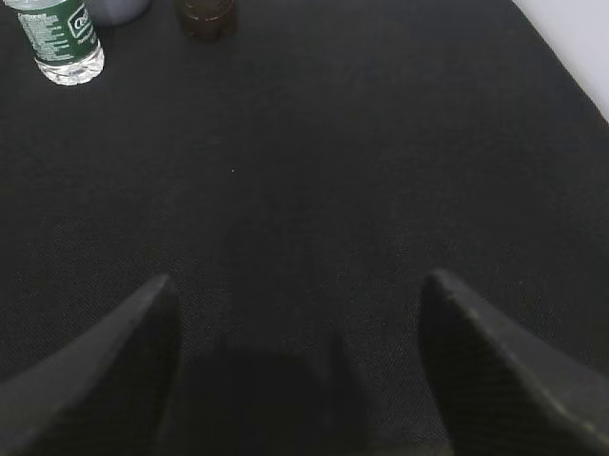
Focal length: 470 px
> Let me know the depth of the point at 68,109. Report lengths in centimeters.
38.5 cm.
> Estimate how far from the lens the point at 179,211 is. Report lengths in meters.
0.330 m.
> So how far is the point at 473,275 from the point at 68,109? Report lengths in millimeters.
337 mm.
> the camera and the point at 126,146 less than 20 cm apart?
No.
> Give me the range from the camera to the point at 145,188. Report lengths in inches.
13.4 in.
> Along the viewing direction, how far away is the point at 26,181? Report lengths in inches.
13.4 in.
